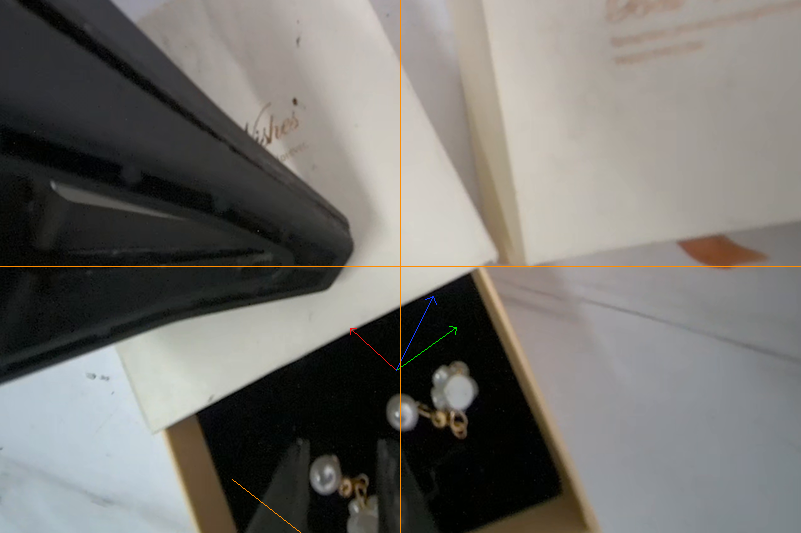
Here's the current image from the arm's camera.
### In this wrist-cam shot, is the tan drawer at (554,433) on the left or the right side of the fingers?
Right.

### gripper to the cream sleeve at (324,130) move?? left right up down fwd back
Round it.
0 centimetres left, 6 centimetres up, 4 centimetres forward.

